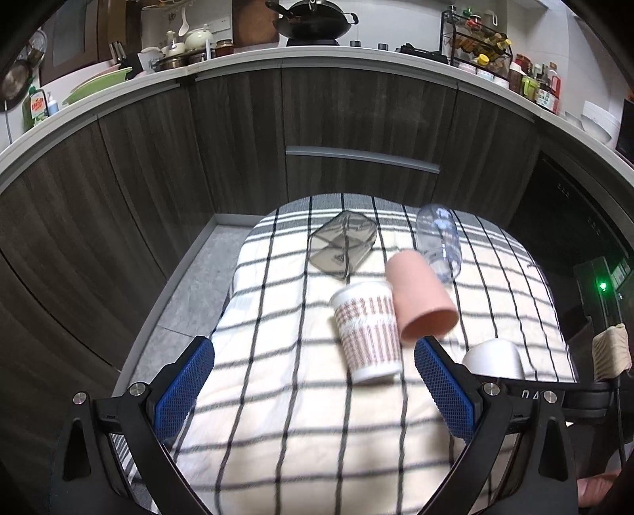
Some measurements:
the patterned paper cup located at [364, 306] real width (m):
0.057
